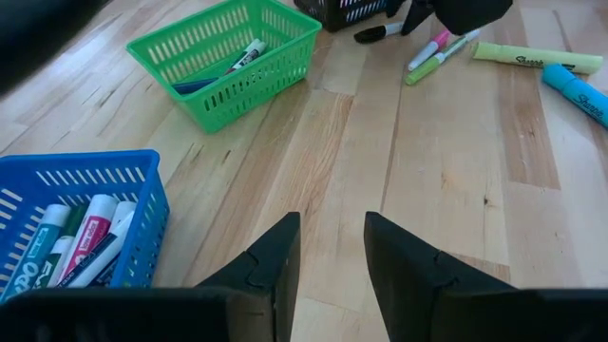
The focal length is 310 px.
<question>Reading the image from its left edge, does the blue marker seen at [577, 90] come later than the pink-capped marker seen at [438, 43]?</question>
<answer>Yes</answer>
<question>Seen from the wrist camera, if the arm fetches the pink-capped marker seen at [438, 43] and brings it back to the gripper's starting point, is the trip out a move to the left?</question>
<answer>No</answer>
